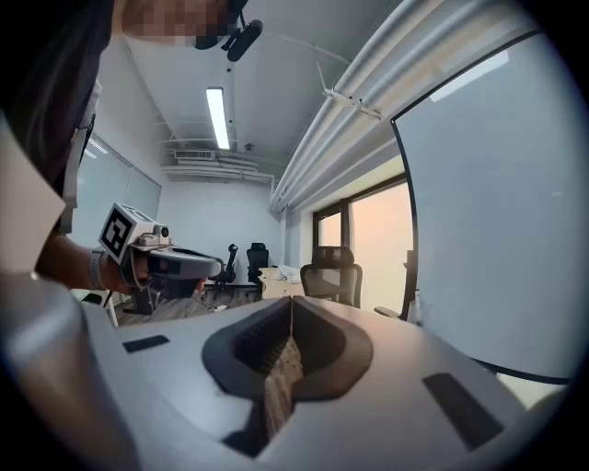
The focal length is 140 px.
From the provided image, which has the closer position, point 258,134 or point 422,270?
point 422,270

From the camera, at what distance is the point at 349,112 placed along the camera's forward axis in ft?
2.355

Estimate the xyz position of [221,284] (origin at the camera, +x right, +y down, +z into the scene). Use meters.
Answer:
(-1.647, 1.220, 2.789)

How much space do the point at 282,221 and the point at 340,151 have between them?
2.399 m

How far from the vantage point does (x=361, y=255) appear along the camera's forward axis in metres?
1.581

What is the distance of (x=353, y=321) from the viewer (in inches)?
2.51

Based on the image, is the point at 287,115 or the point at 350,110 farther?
the point at 287,115

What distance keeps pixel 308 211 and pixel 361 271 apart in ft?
5.691

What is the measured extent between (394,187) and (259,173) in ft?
9.145

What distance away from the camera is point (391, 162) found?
0.874 m

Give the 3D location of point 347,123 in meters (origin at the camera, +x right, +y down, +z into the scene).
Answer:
(0.365, -0.743, 0.797)

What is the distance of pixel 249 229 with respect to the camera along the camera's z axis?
323.4 cm

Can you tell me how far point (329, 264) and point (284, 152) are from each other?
271.6cm

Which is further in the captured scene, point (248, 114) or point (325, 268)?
point (248, 114)

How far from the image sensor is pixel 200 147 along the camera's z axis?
2.518 m

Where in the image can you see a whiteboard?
(497, 212)

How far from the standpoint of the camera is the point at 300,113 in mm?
1821

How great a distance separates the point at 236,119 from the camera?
1.893m
